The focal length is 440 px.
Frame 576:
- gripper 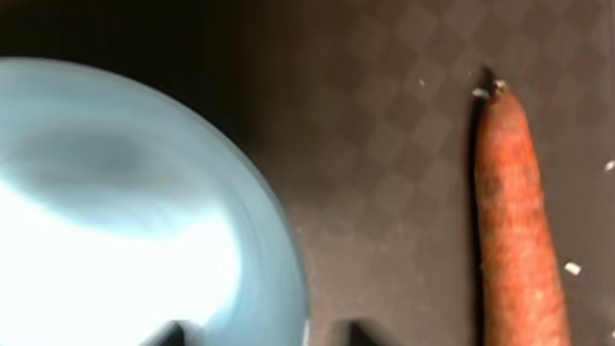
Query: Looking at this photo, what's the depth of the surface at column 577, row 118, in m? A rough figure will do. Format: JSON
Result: {"value_m": 0.17}
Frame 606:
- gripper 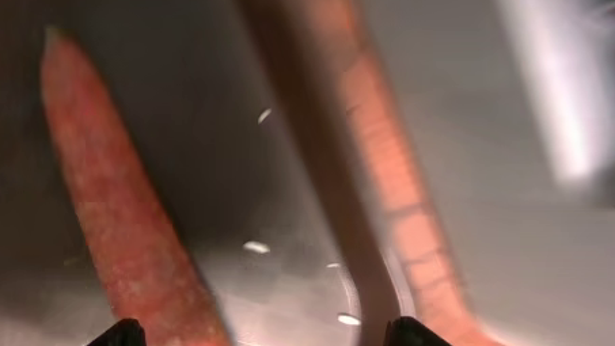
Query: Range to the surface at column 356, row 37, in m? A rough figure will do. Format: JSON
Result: {"value_m": 0.14}
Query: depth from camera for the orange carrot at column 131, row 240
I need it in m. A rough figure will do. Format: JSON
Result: {"value_m": 0.10}
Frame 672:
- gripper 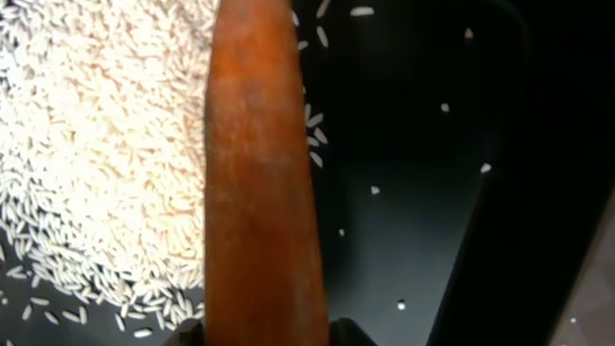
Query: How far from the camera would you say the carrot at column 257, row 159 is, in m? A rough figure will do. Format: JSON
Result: {"value_m": 0.09}
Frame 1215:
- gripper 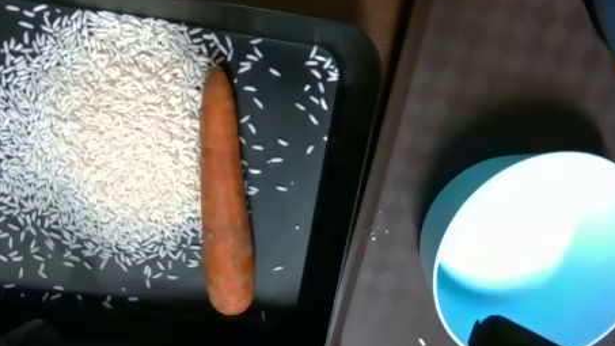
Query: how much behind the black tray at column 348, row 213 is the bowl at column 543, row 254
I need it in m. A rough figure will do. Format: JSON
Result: {"value_m": 0.05}
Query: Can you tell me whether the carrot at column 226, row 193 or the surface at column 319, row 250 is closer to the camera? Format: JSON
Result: {"value": "carrot at column 226, row 193"}
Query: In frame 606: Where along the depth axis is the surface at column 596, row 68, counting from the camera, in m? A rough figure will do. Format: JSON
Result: {"value_m": 0.10}
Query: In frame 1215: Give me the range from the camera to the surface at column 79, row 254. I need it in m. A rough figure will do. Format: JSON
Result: {"value_m": 0.24}
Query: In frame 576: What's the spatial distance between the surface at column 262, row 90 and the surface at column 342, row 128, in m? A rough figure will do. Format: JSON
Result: {"value_m": 0.03}
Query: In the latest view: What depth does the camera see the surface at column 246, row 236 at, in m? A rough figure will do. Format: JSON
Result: {"value_m": 0.23}
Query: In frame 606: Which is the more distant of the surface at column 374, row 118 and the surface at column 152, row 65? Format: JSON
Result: {"value": "surface at column 374, row 118"}
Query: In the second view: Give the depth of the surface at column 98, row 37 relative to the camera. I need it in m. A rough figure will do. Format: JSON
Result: {"value_m": 0.12}
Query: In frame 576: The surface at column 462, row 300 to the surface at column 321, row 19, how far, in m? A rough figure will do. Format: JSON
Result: {"value_m": 0.11}
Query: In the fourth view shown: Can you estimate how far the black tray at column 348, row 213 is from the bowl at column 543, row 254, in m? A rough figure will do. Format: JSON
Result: {"value_m": 0.14}
